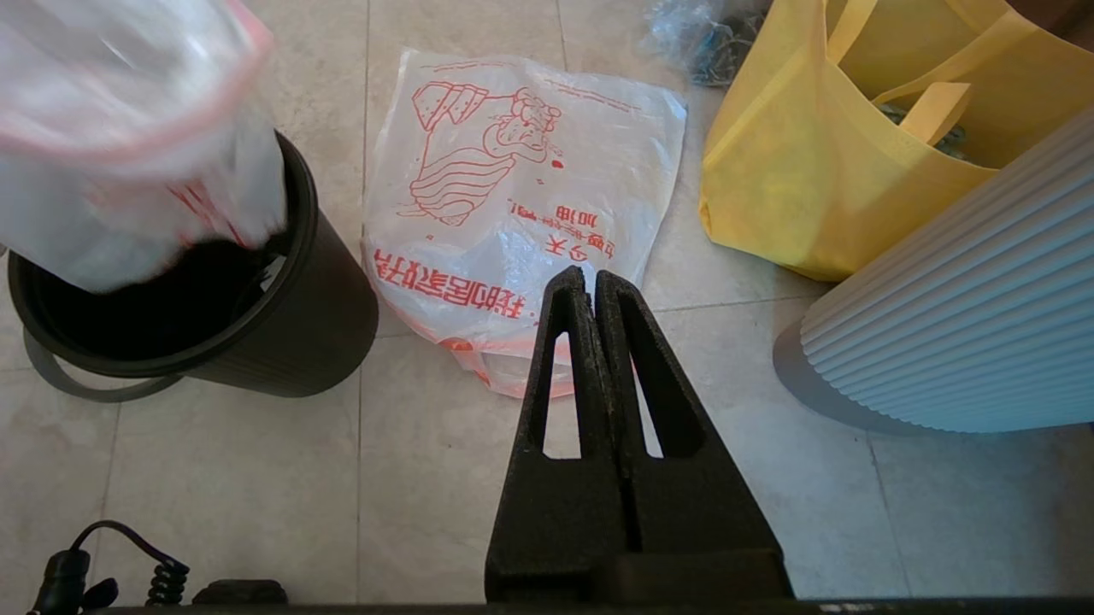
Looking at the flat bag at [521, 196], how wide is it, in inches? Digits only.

14.3

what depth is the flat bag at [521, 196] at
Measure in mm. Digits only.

594

